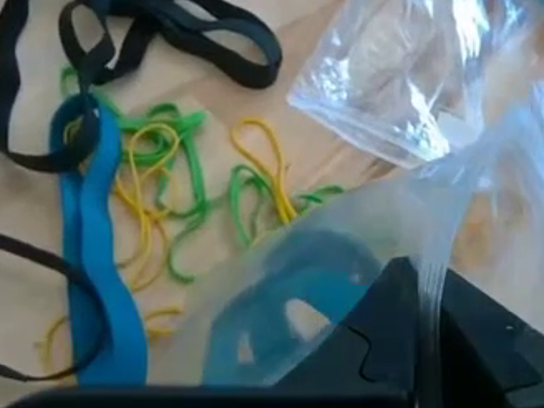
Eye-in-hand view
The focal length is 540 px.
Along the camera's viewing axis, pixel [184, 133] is 32 cm out.
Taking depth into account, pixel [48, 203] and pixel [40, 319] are 6 cm apart.
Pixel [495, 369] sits 6 cm from the camera.
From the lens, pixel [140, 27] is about 35 cm away.
